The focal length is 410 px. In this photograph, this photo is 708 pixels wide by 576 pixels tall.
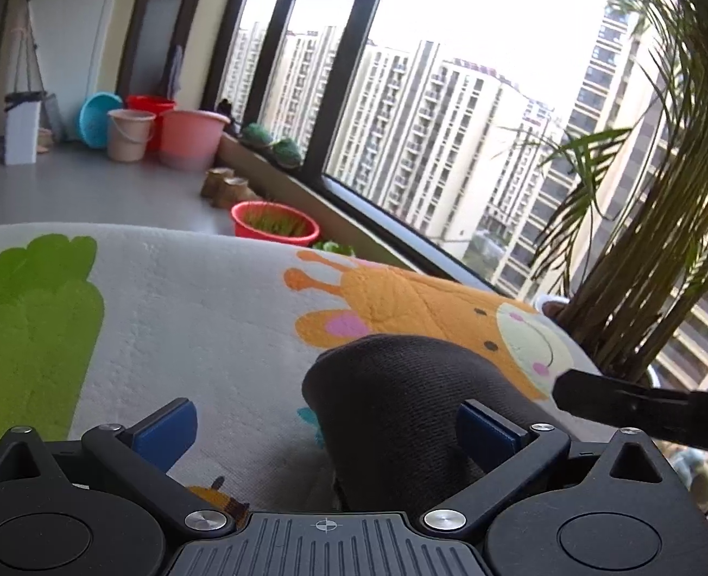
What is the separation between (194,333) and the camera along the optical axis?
24.9 cm

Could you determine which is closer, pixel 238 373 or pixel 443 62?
pixel 238 373

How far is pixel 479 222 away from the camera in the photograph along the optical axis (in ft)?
4.59

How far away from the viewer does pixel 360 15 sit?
1.45 m

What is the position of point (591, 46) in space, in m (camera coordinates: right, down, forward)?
(0.776, -0.778, 0.967)

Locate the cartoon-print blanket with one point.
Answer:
(193, 325)

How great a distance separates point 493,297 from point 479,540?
1.401ft

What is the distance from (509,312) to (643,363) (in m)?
0.43

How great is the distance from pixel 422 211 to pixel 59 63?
231.0cm

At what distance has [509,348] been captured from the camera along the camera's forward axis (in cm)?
36.3

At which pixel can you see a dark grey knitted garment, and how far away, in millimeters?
[394,408], 144 millimeters

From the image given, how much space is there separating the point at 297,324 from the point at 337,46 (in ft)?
5.47

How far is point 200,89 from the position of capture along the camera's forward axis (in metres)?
2.49

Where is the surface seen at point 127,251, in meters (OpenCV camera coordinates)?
(-0.180, -0.031, 0.289)

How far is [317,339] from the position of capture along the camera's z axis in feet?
0.94

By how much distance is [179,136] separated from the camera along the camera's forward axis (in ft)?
6.56

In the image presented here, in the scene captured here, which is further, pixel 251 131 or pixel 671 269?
pixel 251 131

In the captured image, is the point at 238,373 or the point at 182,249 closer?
the point at 238,373

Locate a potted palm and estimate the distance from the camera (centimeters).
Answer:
[649,227], 56.5 centimeters

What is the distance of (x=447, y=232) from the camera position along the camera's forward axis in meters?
1.48
